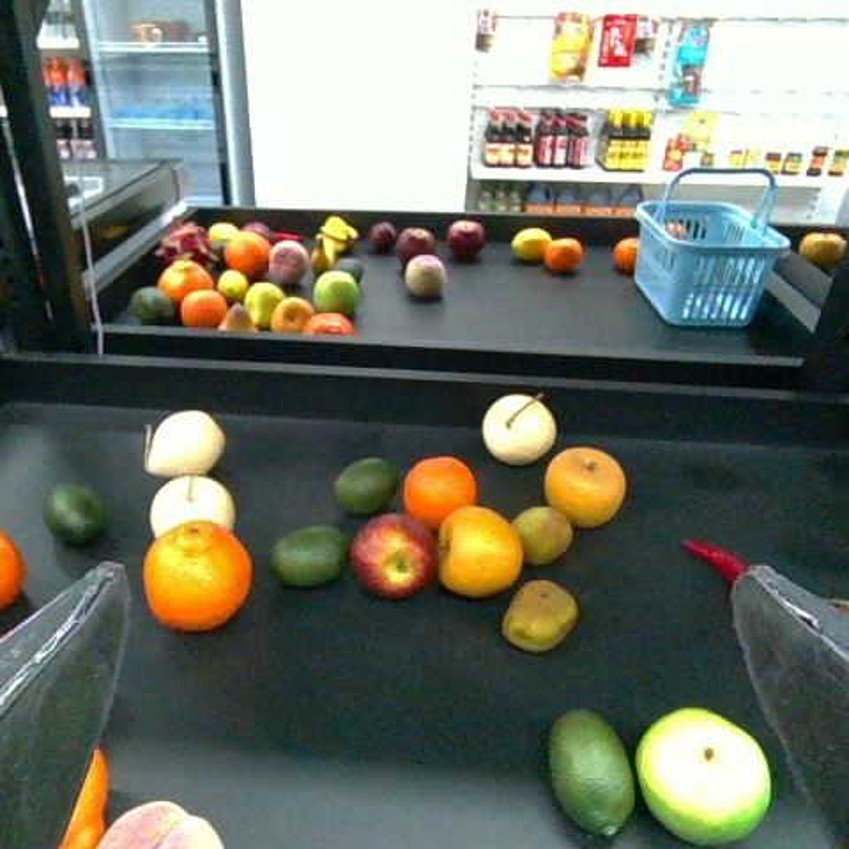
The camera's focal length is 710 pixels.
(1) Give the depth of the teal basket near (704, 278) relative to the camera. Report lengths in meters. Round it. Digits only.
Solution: 1.31
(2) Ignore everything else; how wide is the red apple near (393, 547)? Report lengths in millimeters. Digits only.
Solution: 79
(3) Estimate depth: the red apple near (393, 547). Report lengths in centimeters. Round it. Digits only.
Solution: 66
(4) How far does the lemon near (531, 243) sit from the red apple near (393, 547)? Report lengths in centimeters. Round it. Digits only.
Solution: 123
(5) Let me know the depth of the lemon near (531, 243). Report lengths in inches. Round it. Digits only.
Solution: 67
